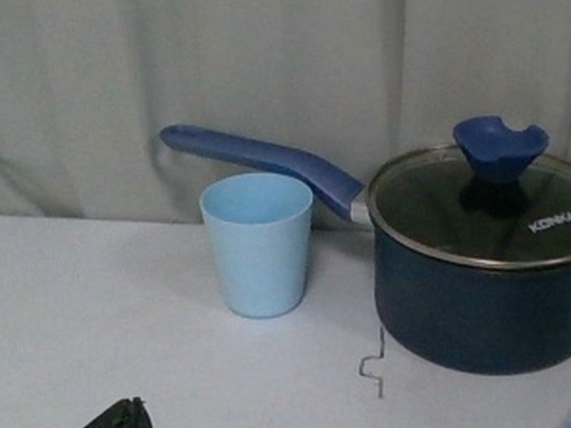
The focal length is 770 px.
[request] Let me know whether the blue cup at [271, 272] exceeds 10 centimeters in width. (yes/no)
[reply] No.
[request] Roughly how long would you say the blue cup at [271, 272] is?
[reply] My estimate is 10 centimeters.
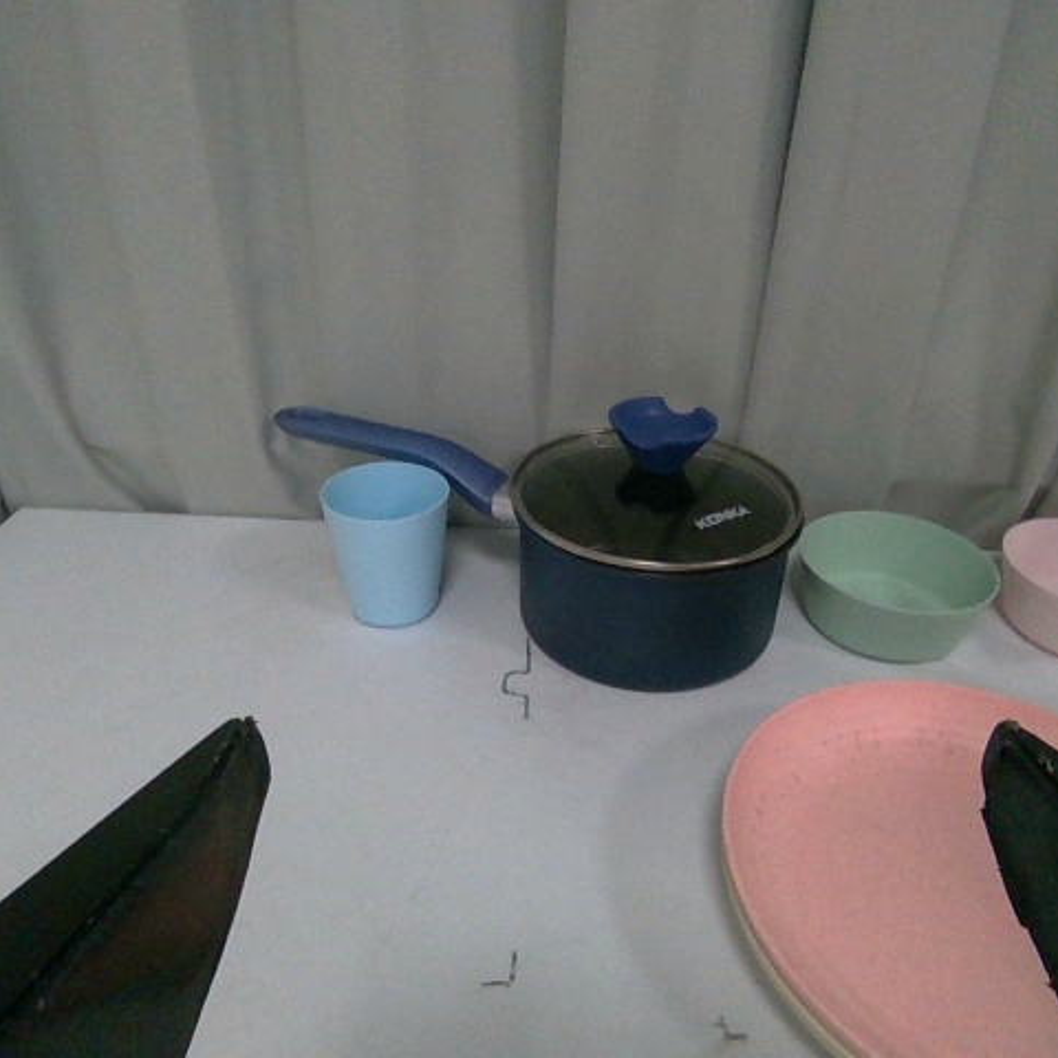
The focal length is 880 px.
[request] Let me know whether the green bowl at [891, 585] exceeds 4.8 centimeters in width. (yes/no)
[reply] Yes.
